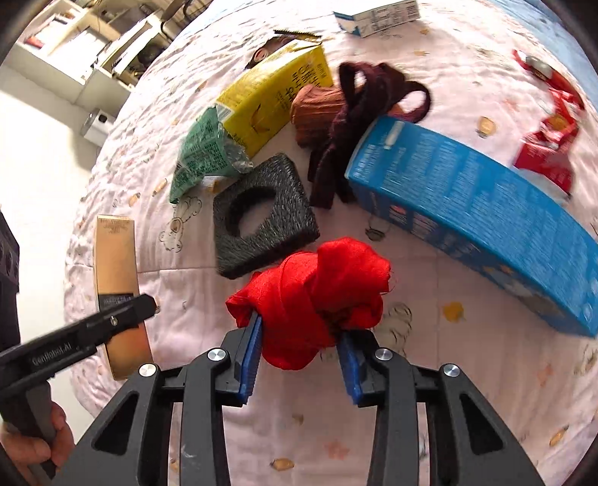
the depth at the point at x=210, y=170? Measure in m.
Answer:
The camera is 0.151 m from the point at x=210, y=170.
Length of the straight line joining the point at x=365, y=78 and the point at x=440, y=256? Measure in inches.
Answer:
Roughly 4.2 in in a straight line.
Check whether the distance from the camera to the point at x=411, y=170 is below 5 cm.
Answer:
No
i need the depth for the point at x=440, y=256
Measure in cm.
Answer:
Approximately 12.2 cm.
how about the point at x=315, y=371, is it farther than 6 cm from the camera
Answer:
Yes
